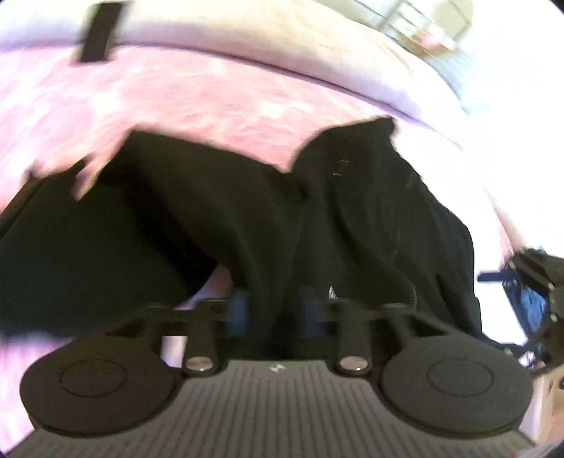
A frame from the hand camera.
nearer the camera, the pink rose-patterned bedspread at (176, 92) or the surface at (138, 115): the surface at (138, 115)
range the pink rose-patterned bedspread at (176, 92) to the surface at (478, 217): 788 millimeters
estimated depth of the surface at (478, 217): 603 millimeters
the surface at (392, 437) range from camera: 37 millimeters
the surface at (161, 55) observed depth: 311 millimeters
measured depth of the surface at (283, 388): 54 millimeters
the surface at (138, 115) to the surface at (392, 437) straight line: 325 millimeters
